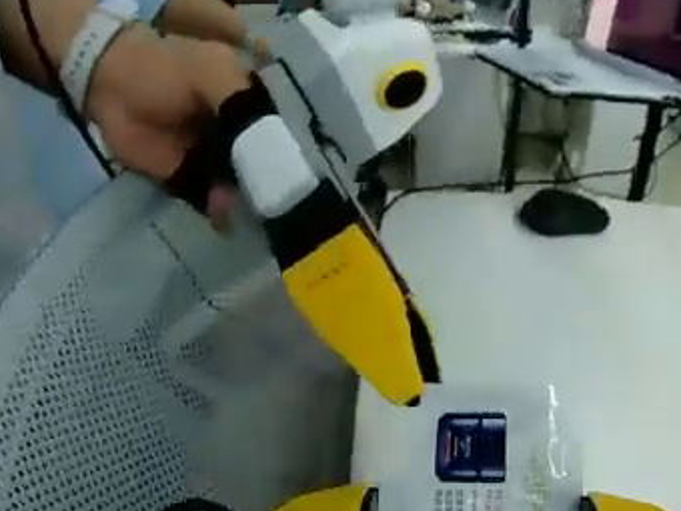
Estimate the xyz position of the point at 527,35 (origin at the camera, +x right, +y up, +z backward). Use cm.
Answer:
(56.1, 76.1, -118.4)

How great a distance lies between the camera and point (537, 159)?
2169 mm

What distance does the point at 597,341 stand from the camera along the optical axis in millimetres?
261

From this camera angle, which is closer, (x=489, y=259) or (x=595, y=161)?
(x=489, y=259)

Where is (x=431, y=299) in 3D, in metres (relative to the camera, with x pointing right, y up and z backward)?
(0.071, -0.034, -0.324)

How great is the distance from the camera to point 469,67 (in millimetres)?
1530

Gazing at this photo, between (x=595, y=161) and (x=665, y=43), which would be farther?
(x=595, y=161)

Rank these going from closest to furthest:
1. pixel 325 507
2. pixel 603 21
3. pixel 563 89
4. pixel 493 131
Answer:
pixel 325 507 < pixel 563 89 < pixel 603 21 < pixel 493 131

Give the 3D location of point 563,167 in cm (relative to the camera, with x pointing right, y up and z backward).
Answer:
(107.1, 46.4, -185.5)

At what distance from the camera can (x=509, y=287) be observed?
0.33 metres

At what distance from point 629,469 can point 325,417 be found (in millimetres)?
187

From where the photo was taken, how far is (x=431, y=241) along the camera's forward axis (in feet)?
1.29

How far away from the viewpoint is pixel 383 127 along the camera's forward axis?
0.19 m

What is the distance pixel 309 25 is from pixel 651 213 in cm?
45.6

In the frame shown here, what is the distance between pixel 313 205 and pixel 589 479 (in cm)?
20.1

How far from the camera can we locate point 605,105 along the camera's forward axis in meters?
1.51

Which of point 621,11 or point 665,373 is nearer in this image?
point 665,373

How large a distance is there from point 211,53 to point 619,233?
41.4 cm

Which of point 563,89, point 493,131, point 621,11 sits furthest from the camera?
point 493,131

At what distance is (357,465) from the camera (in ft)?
0.70

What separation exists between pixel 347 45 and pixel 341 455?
0.21 metres

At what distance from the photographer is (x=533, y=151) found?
2229 millimetres

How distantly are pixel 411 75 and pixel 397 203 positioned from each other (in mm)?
292
